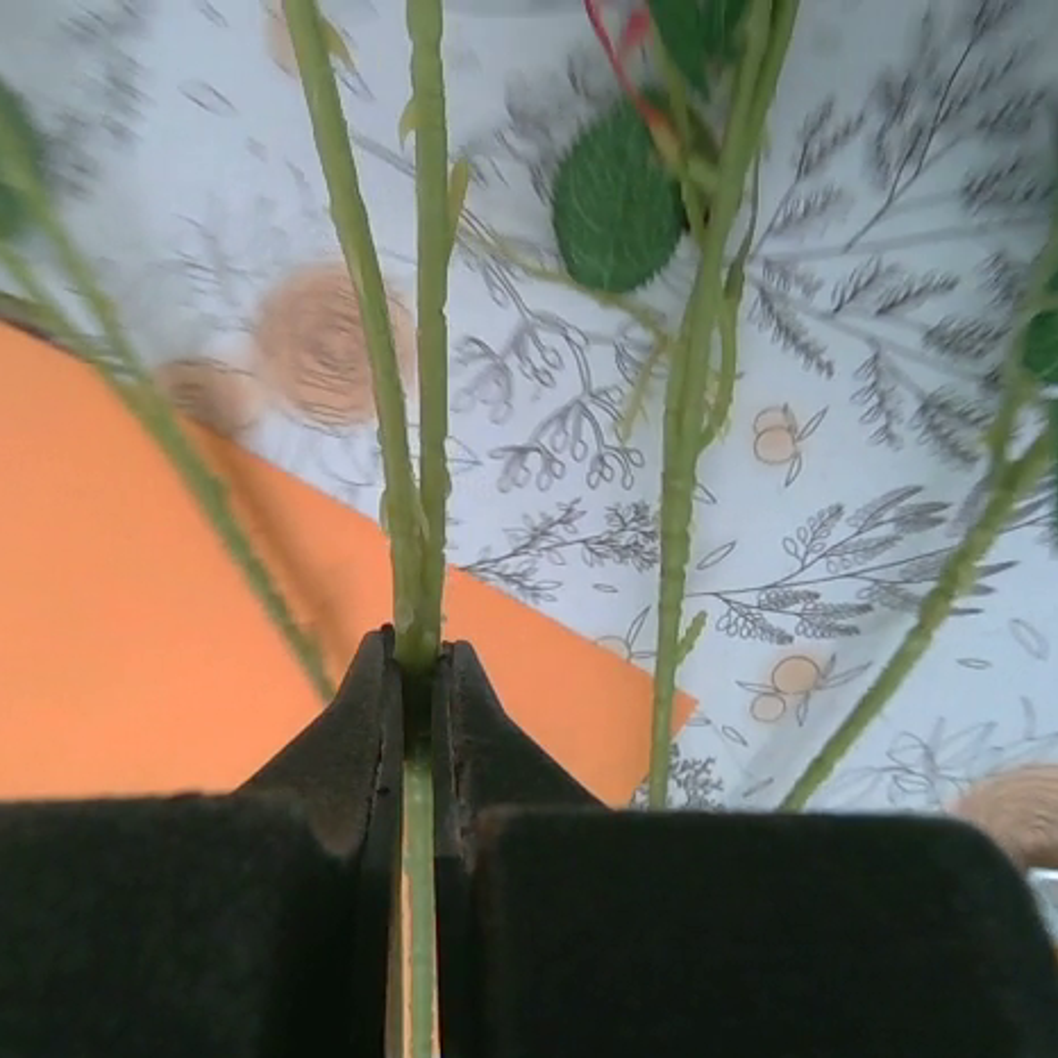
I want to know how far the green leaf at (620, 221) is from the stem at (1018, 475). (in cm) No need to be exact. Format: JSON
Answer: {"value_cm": 11}
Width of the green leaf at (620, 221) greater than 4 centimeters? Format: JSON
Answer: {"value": false}
